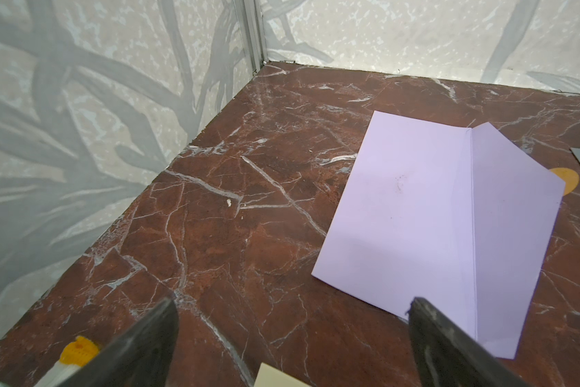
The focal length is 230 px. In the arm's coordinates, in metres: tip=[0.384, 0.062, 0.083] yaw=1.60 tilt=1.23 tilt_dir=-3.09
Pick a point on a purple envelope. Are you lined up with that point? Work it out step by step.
Purple envelope: pixel (444, 219)
Where the gripper would land, going straight down: (301, 348)
Offset right in the picture ≈ 0.123 m
Offset up in the picture ≈ 0.081 m
Picture right, in the arm's axes = (cos(yaw), sin(yaw)) = (cos(1.60), sin(1.60)) = (-0.029, 1.000)
Picture up, in the arm's axes = (-sin(yaw), cos(yaw)) = (-1.000, -0.029)
Move = offset right * picture right + offset up * picture up = 0.123 * (-0.029, 1.000) + 0.081 * (-1.000, -0.029) = (-0.085, 0.121) m
Goal = tip + move = (0.384, 0.062) + (-0.085, 0.121) = (0.299, 0.183) m
Distance to move = sqrt((-0.085)^2 + 0.121^2) = 0.148 m
Lined up (within 0.02 m)? 0.148 >= 0.02, so no
